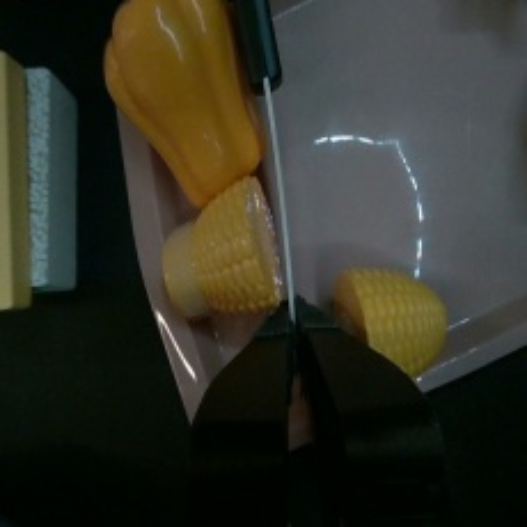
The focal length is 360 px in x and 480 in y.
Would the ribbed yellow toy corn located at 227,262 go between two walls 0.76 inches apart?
nope
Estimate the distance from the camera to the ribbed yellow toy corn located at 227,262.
about 4.8 inches
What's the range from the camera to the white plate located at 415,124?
about 6.0 inches
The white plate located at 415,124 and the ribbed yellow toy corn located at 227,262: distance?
about 3.7 inches
